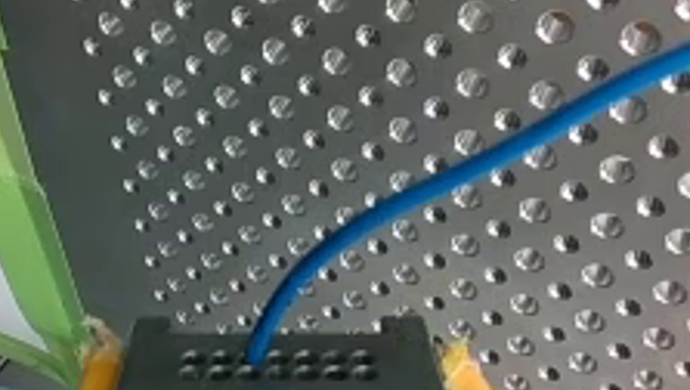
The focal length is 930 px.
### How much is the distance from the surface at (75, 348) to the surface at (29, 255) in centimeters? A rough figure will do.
~6 cm

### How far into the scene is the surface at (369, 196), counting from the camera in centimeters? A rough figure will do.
~30 cm

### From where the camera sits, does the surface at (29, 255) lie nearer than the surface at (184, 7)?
no

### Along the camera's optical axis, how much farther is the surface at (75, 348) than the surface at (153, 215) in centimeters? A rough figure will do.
~9 cm

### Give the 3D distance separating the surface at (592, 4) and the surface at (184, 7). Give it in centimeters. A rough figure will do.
~12 cm

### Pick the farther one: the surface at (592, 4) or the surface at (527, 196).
the surface at (527, 196)

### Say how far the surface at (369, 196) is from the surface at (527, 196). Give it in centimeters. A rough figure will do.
~5 cm

